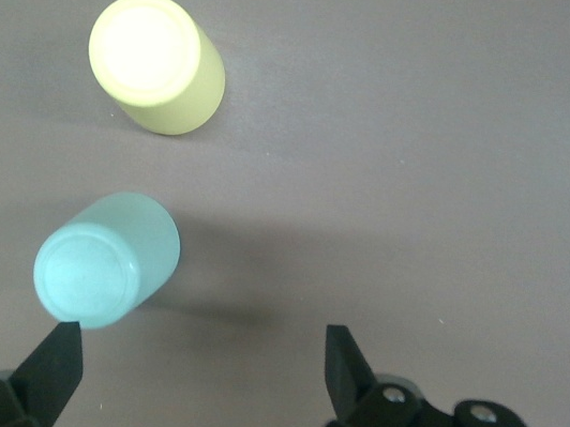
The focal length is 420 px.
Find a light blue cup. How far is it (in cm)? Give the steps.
Pixel: (115, 253)
Endpoints: (74, 217), (139, 303)
Size in pixels = sqrt((139 - 74)^2 + (303 - 217)^2) = 108 px
Actual size ≈ 5.7 cm
Depth = focal length * actual size / size in pixels = 420 * 5.7 / 108 = 22.2 cm
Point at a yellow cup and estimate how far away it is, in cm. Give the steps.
Pixel: (154, 60)
Endpoints: (118, 100), (197, 26)
Size in pixels = sqrt((197 - 118)^2 + (100 - 26)^2) = 108 px
Actual size ≈ 5.4 cm
Depth = focal length * actual size / size in pixels = 420 * 5.4 / 108 = 21.0 cm
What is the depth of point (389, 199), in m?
0.288
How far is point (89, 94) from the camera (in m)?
0.285
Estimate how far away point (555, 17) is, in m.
0.279
